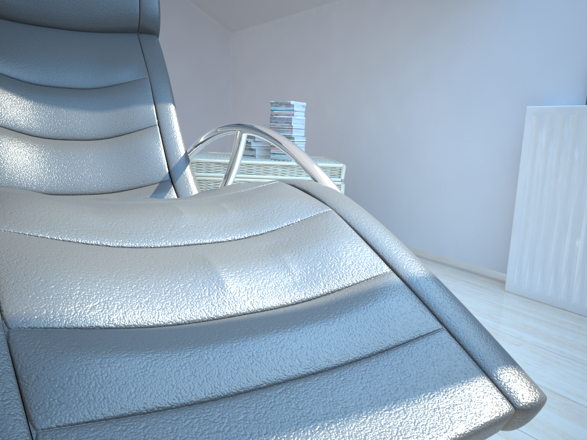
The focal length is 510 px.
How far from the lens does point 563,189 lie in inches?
78.8

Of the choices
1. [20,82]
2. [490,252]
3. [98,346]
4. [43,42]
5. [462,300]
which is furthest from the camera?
[490,252]

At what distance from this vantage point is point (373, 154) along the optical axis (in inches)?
122

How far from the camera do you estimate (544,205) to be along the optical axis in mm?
2070

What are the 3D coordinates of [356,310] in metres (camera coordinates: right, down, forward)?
(0.08, 0.12, 0.67)

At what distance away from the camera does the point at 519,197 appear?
216 centimetres

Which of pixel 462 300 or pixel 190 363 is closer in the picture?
pixel 190 363

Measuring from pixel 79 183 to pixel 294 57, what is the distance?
2.60m

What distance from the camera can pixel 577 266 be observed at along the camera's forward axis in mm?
1972

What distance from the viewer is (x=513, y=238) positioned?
2.19 metres

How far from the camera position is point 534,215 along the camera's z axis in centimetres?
211

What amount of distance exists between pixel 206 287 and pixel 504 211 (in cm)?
203

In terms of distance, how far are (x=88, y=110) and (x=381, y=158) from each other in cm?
186

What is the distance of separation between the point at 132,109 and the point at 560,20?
68.9 inches

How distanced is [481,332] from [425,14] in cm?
240

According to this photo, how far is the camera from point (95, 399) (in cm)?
46

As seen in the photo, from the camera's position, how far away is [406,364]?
0.62 m

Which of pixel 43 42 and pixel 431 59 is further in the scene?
pixel 431 59

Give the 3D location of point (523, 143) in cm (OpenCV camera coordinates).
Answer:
(96, -32, 213)

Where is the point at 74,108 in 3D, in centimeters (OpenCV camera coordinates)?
(-68, -34, 157)

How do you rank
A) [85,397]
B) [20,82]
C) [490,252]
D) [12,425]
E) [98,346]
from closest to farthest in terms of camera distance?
[12,425], [85,397], [98,346], [20,82], [490,252]

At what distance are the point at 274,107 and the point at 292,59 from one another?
141cm
